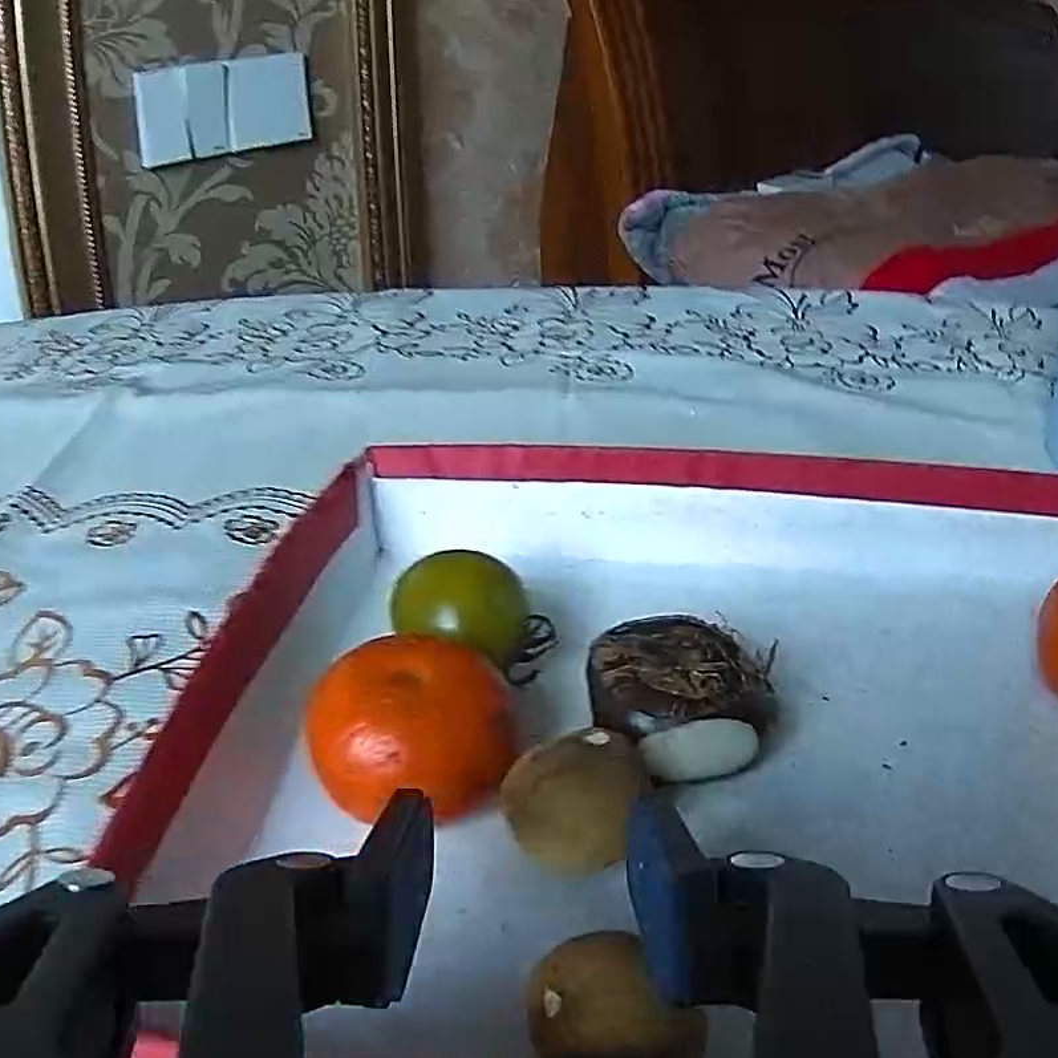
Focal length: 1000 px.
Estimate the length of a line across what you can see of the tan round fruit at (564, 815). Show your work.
True size ≈ 3.0 cm
Edges: (547, 870), (592, 729)
Size in pixels = √((592 − 547)² + (870 − 729)²) = 148 px
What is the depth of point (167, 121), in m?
0.792
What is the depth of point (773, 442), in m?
0.376
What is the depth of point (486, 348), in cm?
47.3
